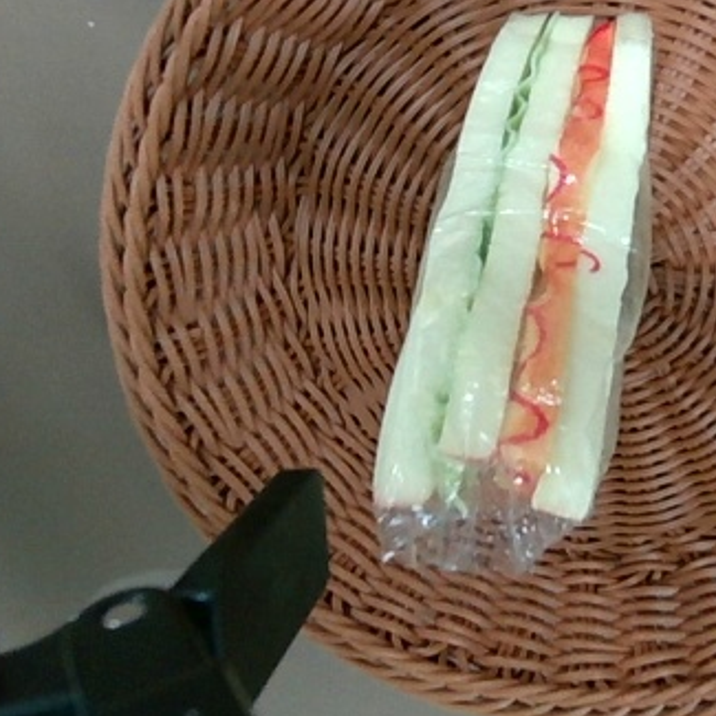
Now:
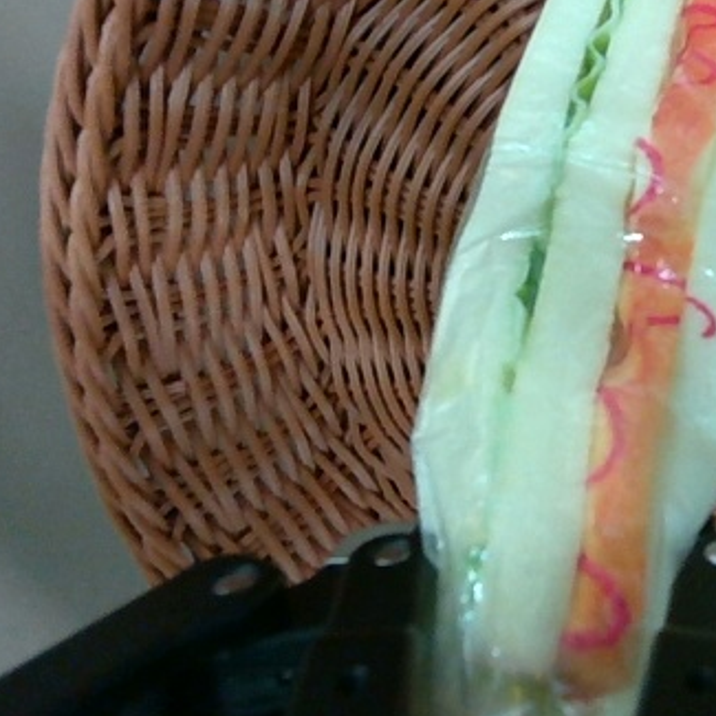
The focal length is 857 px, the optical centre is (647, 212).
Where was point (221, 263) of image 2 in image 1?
[230, 239]
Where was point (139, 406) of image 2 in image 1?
[169, 345]
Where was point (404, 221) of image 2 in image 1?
[373, 209]
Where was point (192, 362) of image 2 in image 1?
[206, 314]
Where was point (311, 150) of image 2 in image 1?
[300, 155]
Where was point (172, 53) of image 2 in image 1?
[212, 80]
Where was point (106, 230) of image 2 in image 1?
[153, 209]
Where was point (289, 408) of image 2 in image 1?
[276, 355]
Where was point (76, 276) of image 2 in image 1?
[130, 242]
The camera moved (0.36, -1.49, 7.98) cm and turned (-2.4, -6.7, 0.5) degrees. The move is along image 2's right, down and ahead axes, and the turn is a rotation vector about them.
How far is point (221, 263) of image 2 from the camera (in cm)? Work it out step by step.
Same point in image 1: (230, 239)
Lens distortion: small
Without the rotation = (230, 239) rotated by (2.4, 6.7, -0.5) degrees = (348, 206)
Disparity in x = 348 − 221 = 127 px
Pixels from centre = 348 − 647 = -299 px
Depth = (focal length × move right − pixels from centre × move ahead) / disparity = (857 × 0.36 − (-299) × 7.98) / 127 = (308.52 − (-2386.02)) / 127 = 2694.54 / 127 = 21.2 cm
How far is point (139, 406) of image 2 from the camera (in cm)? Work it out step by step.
Same point in image 1: (169, 345)
Lens distortion: small
Without the rotation = (169, 345) rotated by (2.4, 6.7, -0.5) degrees = (296, 306)
Disparity in x = 296 − 139 = 157 px
Pixels from centre = 296 − 647 = -351 px
Depth = (focal length × move right − pixels from centre × move ahead) / disparity = (857 × 0.36 − (-351) × 7.98) / 157 = (308.52 − (-2800.98)) / 157 = 3109.5 / 157 = 19.8 cm
